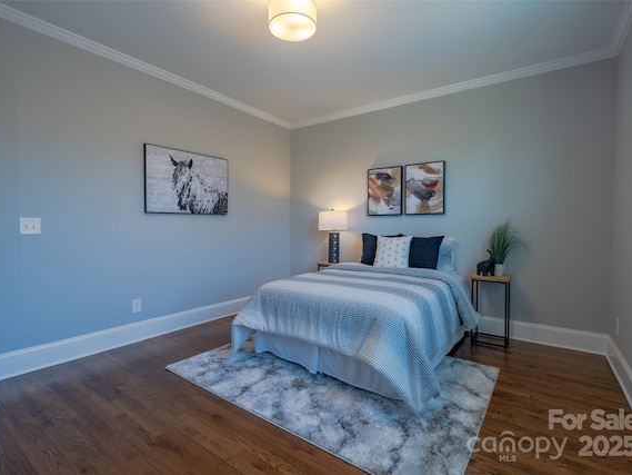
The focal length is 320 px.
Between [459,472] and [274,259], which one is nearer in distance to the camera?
[459,472]

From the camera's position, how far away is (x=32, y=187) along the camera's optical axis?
242cm

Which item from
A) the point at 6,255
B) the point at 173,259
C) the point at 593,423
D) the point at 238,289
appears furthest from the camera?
the point at 238,289

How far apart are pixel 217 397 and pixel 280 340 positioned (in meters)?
0.67

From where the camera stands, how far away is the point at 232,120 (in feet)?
13.0

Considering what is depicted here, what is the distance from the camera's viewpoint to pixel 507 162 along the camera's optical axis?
10.8ft

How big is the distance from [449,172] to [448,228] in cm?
61

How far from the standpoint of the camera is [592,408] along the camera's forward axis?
202 centimetres

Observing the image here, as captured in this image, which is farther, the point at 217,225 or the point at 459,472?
the point at 217,225

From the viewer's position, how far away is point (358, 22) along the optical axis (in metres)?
2.43

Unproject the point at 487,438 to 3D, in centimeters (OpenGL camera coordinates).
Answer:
(89, -105, -172)

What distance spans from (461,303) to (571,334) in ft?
3.78

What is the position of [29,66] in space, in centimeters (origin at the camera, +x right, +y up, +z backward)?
(-217, 129, -239)

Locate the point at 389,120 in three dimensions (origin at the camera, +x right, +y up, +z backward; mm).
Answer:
(890, 1426, -3978)

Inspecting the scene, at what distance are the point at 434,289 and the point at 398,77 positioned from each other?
217cm

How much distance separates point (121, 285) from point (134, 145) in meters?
1.33

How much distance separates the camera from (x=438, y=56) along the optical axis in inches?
115

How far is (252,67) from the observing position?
122 inches

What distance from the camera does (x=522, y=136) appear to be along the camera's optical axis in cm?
320

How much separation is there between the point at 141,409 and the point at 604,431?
2653 mm

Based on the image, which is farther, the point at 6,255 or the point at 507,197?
the point at 507,197

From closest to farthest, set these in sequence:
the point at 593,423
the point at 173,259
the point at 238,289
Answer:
the point at 593,423
the point at 173,259
the point at 238,289

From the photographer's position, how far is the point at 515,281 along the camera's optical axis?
3.26 meters
